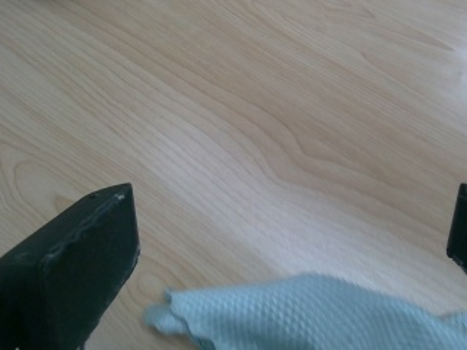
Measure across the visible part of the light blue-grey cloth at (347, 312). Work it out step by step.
Actual size ≈ 16.2 cm
Edges: (145, 312), (461, 312)
Size in pixels = 461 − 145 = 316 px
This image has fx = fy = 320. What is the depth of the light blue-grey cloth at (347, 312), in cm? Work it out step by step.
Depth = focal length × actual size / size in pixels = 320 × 16.2 / 316 = 16.4 cm
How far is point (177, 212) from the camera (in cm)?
19.0
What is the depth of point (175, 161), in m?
0.208
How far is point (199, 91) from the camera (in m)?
0.239
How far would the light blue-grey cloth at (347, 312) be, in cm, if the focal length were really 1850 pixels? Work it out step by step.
Depth = focal length × actual size / size in pixels = 1850 × 16.2 / 316 = 94.8 cm
